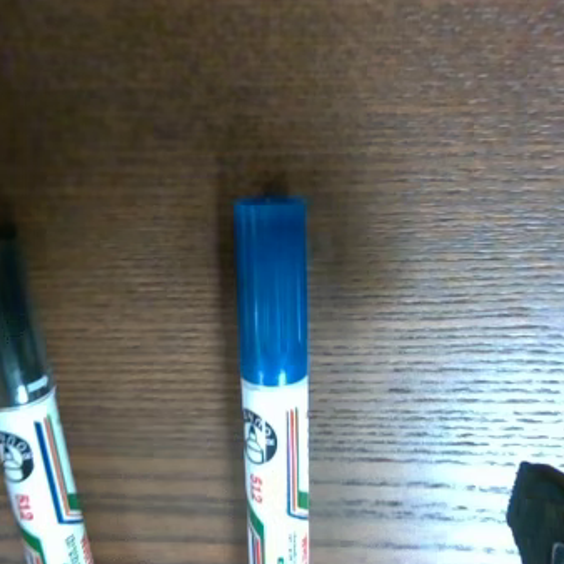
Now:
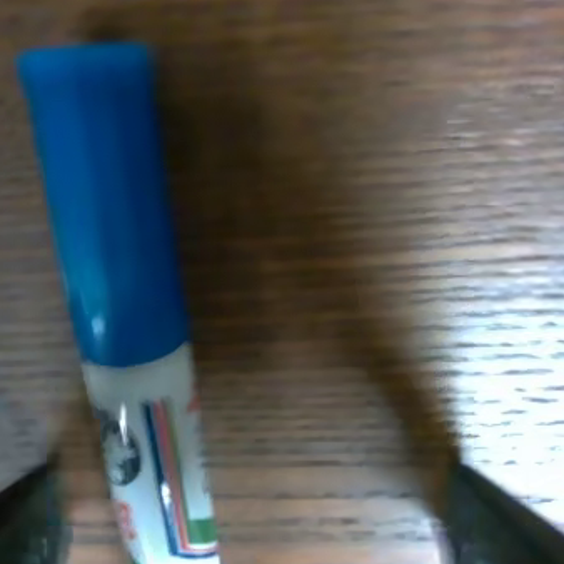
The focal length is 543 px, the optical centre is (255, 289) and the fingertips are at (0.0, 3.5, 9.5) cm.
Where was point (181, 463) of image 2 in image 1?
[299, 452]
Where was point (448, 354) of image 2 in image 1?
[469, 387]
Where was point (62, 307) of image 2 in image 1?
[225, 347]
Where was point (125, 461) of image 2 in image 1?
[265, 448]
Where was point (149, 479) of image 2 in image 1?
[281, 461]
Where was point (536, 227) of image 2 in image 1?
[528, 308]
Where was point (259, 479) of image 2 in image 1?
[336, 470]
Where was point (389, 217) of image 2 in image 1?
[437, 298]
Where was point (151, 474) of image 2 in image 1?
[283, 458]
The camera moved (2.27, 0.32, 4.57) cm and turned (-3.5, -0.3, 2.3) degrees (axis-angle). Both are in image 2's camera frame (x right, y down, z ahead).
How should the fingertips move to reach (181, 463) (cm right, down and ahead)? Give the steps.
Same point in image 1: (299, 452)
Lens distortion: small
Without the rotation = (299, 452) rotated by (3.5, 0.3, -2.3) degrees = (307, 415)
Disparity in x = 307 - 181 = 126 px
Pixels from centre = 307 - 255 = 52 px
Depth = (focal length * move right - pixels from centre * move ahead) / disparity = (543 * 2.27 - 52 * 4.57) / 126 = (1232.61 - 237.64) / 126 = 994.97 / 126 = 7.9 cm
Right of the camera = (x - centre x) * depth / focal length = (181 - 255) * 7.9 / 543 = -1.1 cm
Down from the camera = (y - centre y) * depth / focal length = (463 - 289) * 7.9 / 543 = 2.5 cm
Offset = (right, down, depth) - fingertips = (-1.1, 2.5, 7.9) - (0.0, 3.5, 9.5) = (-1.1, -1.0, -1.6) cm
Between the fingers? maybe
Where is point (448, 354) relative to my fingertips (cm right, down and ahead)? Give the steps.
Same point in image 1: (469, 387)
Lens distortion: small
Without the rotation = (469, 387) rotated by (3.5, 0.3, -2.3) degrees = (474, 345)
Disparity in x = 474 - 448 = 26 px
Pixels from centre = 474 - 255 = 219 px
Depth = (focal length * move right - pixels from centre * move ahead) / disparity = (543 * 2.27 - 219 * 4.57) / 26 = (1232.61 - 1000.83) / 26 = 231.78 / 26 = 8.9 cm
Right of the camera = (x - centre x) * depth / focal length = (448 - 255) * 8.9 / 543 = 3.2 cm
Down from the camera = (y - centre y) * depth / focal length = (354 - 289) * 8.9 / 543 = 1.1 cm
Offset = (right, down, depth) - fingertips = (3.2, 1.1, 8.9) - (0.0, 3.5, 9.5) = (3.2, -2.4, -0.6) cm
Between the fingers? no
